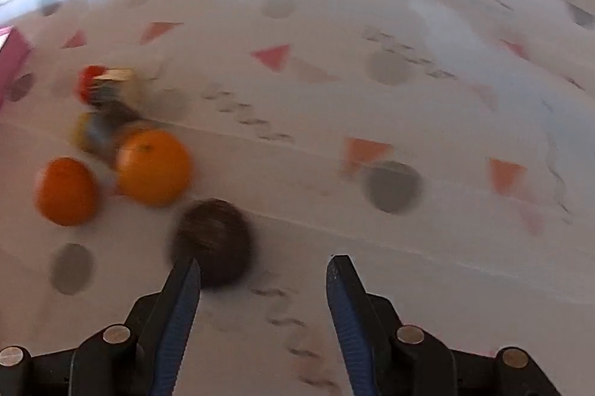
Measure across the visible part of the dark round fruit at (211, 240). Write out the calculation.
True size ≈ 4.1 cm
Endpoints: (182, 215), (246, 271)
Size in the image = sqrt((246 - 182)^2 + (271 - 215)^2) = 85 px
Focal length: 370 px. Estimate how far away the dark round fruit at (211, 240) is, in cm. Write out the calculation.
Depth = focal length * true size / size in the image = 370 * 4.1 / 85 = 17.8 cm
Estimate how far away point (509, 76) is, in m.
0.188
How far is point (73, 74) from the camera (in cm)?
26.7
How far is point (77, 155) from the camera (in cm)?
22.7
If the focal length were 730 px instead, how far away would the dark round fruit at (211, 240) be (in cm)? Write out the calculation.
Depth = focal length * true size / size in the image = 730 * 4.1 / 85 = 35.2 cm
